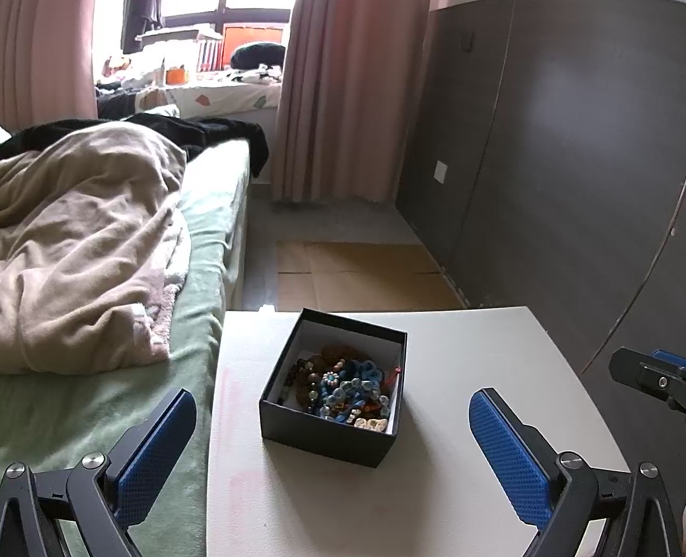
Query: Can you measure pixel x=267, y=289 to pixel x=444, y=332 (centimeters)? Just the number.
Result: 83.2
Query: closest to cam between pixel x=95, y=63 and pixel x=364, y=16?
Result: pixel x=364, y=16
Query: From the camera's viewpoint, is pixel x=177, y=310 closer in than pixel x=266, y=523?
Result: No
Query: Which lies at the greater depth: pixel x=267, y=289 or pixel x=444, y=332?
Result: pixel x=267, y=289
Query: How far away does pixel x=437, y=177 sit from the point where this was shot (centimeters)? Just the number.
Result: 138.1
